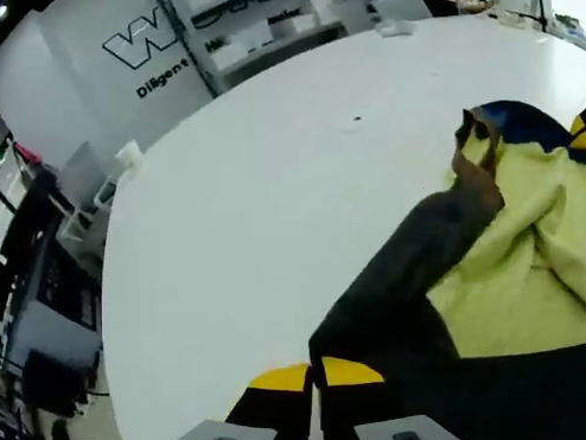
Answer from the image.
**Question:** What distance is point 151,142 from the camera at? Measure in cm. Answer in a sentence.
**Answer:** Measured from the camera, point 151,142 is 200.2cm away.

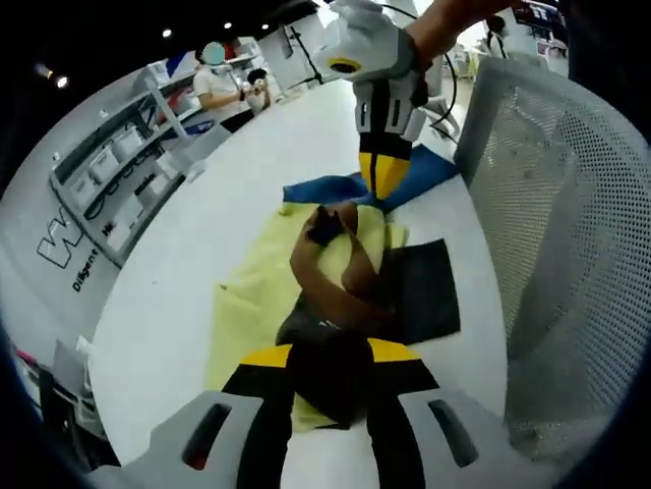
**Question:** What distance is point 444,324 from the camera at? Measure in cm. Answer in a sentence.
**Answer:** Measured from the camera, point 444,324 is 14.1cm away.

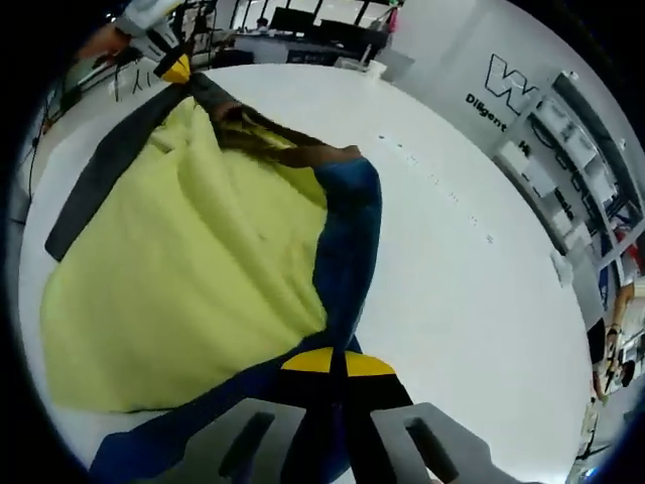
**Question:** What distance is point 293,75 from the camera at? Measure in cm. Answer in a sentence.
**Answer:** Measured from the camera, point 293,75 is 38.0cm away.

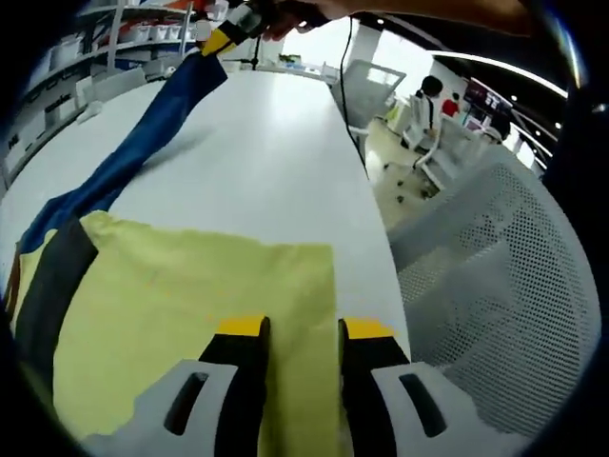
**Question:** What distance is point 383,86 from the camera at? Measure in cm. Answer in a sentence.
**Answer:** Measured from the camera, point 383,86 is 67.9cm away.

